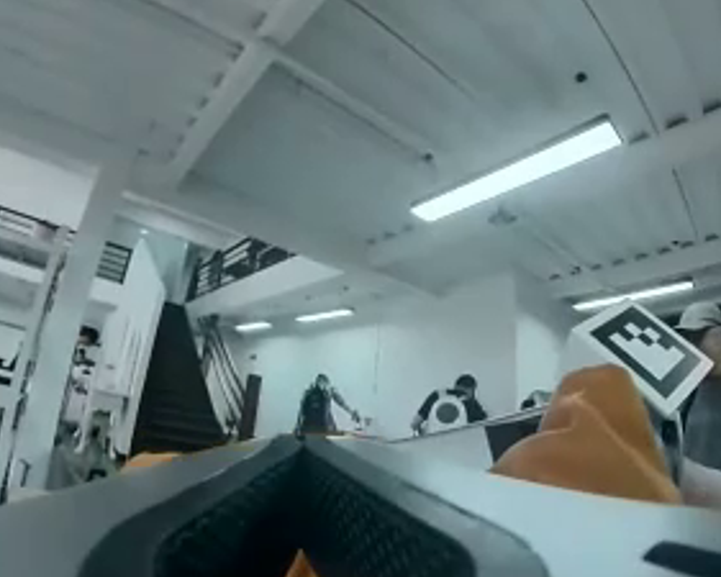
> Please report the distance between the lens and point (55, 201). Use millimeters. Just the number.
3726
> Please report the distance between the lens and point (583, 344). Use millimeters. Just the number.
204
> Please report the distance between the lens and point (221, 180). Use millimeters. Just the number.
2702
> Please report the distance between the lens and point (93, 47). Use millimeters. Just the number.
1454
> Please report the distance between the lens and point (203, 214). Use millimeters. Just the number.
2659
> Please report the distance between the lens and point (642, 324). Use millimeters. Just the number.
211
